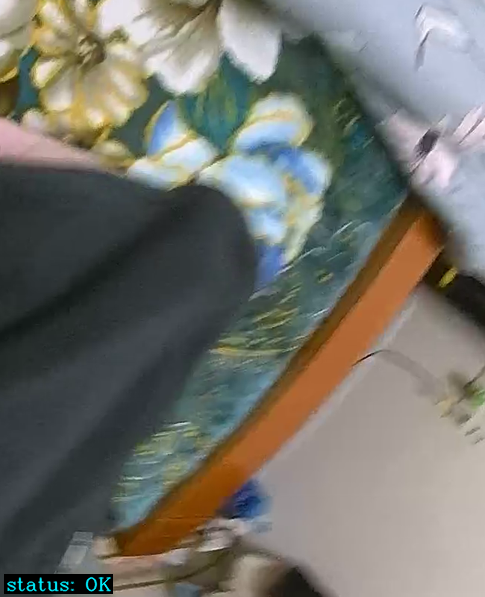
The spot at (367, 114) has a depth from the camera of 42 centimetres.
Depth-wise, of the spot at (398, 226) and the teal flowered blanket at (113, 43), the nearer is the teal flowered blanket at (113, 43).
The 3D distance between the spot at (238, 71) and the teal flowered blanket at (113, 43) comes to 11 centimetres.
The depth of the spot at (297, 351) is 59 centimetres.
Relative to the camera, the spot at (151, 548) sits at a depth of 68 centimetres.
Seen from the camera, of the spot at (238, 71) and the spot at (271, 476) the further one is the spot at (271, 476).
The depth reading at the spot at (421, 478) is 146 centimetres.
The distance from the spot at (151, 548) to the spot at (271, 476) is 125 centimetres.
